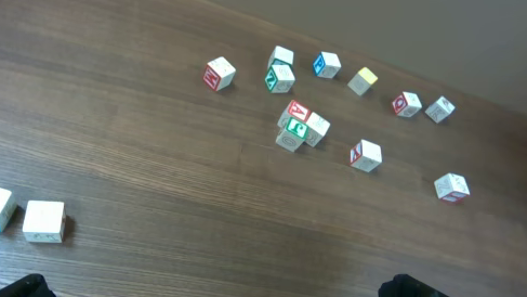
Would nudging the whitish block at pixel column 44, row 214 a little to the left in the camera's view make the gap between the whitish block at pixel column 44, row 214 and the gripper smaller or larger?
Larger.
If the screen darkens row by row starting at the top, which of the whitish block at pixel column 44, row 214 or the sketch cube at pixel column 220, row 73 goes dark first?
The sketch cube.
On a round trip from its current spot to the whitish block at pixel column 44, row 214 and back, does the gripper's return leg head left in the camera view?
No.
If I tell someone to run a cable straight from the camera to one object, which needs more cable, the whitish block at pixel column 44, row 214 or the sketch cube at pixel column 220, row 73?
The sketch cube.
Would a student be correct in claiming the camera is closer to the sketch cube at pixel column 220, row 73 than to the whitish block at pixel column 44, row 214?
No.
